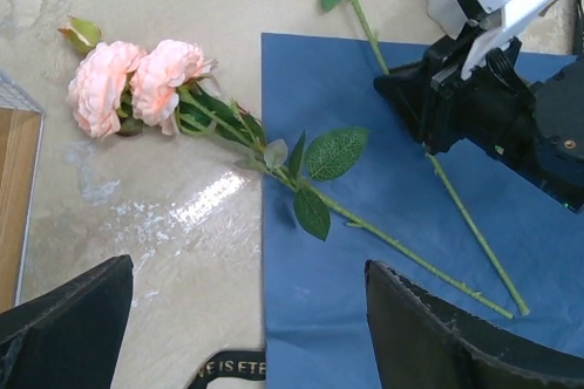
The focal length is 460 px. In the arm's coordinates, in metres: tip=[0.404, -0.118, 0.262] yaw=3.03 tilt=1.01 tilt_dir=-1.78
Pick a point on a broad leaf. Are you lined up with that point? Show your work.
Broad leaf: at (333, 152)
Spot straight below the gripper: (215, 268)
Error right in the picture ≈ 0.079 m
Error up in the picture ≈ 0.082 m
Picture right, in the arm's axes = (cos(yaw), sin(yaw)) = (cos(3.03), sin(3.03)) = (-0.994, 0.111)
Picture up, in the arm's axes = (-sin(yaw), cos(yaw)) = (-0.111, -0.994)
Move = error right * picture right + error up * picture up = 0.079 * (-0.994, 0.111) + 0.082 * (-0.111, -0.994) = (-0.088, -0.073) m
Goal = tip + move = (0.404, -0.118) + (-0.088, -0.073) = (0.316, -0.191) m
Distance to move = sqrt((-0.088)^2 + (-0.073)^2) = 0.114 m
Lined up (within 0.02 m)? 0.114 >= 0.02, so no
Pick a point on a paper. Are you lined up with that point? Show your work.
Paper: at (574, 264)
Spot straight below the gripper: (215, 268)
Error right in the picture ≈ 0.358 m
Error up in the picture ≈ 0.003 m
Picture right, in the arm's axes = (cos(yaw), sin(yaw)) = (cos(3.03), sin(3.03)) = (-0.994, 0.111)
Picture up, in the arm's axes = (-sin(yaw), cos(yaw)) = (-0.111, -0.994)
Move = error right * picture right + error up * picture up = 0.358 * (-0.994, 0.111) + 0.003 * (-0.111, -0.994) = (-0.356, 0.037) m
Goal = tip + move = (0.404, -0.118) + (-0.356, 0.037) = (0.048, -0.081) m
Distance to move = sqrt((-0.356)^2 + 0.037^2) = 0.358 m
Lined up (within 0.02 m)? 0.358 >= 0.02, so no
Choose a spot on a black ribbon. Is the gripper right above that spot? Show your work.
Black ribbon: at (245, 364)
Spot straight below the gripper: (215, 268)
Error right in the picture ≈ 0.026 m
Error up in the picture ≈ -0.080 m
Picture right, in the arm's axes = (cos(yaw), sin(yaw)) = (cos(3.03), sin(3.03)) = (-0.994, 0.111)
Picture up, in the arm's axes = (-sin(yaw), cos(yaw)) = (-0.111, -0.994)
Move = error right * picture right + error up * picture up = 0.026 * (-0.994, 0.111) + (-0.080) * (-0.111, -0.994) = (-0.017, 0.082) m
Goal = tip + move = (0.404, -0.118) + (-0.017, 0.082) = (0.387, -0.036) m
Distance to move = sqrt((-0.017)^2 + 0.082^2) = 0.084 m
Lined up (within 0.02 m)? 0.084 >= 0.02, so no
